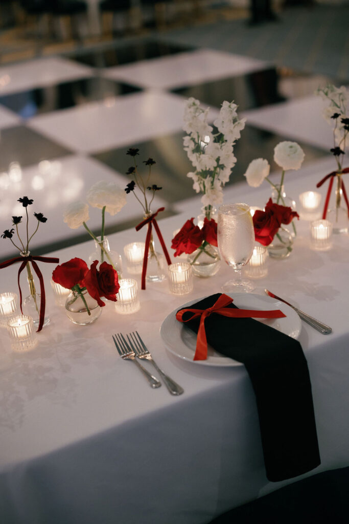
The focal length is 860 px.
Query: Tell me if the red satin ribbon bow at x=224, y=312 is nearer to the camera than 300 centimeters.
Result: yes
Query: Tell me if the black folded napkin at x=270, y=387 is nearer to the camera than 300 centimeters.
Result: yes
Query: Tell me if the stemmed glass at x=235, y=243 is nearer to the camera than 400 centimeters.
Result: yes
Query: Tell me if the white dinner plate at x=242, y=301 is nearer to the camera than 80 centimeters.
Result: no
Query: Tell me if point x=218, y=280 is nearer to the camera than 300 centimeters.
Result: yes
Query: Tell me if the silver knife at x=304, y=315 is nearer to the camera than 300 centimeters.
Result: yes
